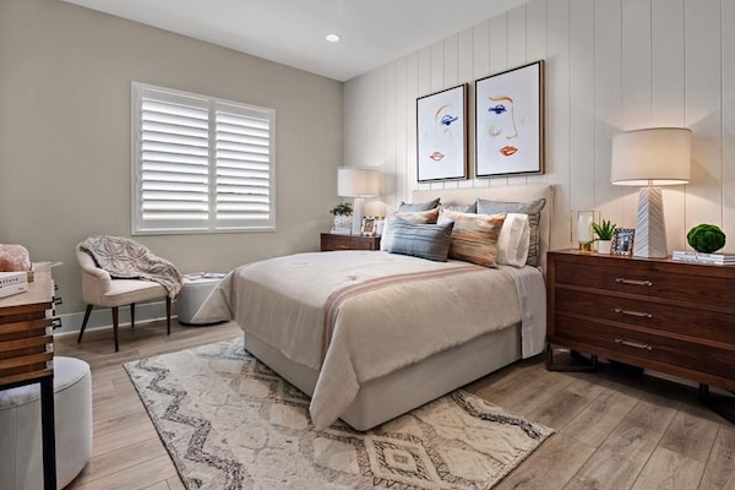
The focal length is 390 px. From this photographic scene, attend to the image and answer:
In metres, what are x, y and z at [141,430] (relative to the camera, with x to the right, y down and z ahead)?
(-1.11, 0.91, 1.91)

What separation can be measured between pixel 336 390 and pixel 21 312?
3.54 feet

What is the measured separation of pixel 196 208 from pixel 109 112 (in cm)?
112

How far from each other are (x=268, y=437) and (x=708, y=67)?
10.6 feet

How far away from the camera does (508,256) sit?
278 centimetres

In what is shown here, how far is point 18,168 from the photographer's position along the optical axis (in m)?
3.19

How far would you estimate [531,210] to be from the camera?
9.83 ft

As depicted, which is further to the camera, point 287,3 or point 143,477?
point 287,3

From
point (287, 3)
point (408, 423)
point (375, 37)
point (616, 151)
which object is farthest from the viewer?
point (375, 37)

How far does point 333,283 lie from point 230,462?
2.97ft

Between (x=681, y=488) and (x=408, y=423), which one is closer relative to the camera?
(x=681, y=488)

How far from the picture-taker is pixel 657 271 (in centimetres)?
215

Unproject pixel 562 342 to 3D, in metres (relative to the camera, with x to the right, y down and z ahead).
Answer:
(1.31, 0.65, 2.56)

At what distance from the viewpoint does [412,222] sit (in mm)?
3256

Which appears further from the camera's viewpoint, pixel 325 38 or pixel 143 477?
pixel 325 38

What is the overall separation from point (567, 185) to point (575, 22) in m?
1.21

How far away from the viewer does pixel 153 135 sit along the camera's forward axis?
12.5ft

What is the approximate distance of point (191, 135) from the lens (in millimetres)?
4020

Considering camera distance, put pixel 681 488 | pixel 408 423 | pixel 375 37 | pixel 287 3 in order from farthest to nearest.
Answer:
pixel 375 37 → pixel 287 3 → pixel 408 423 → pixel 681 488

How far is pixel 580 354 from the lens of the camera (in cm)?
282

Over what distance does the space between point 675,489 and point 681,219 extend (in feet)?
5.53

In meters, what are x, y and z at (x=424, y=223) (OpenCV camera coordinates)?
(0.48, -0.18, 3.22)

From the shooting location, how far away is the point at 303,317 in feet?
6.41
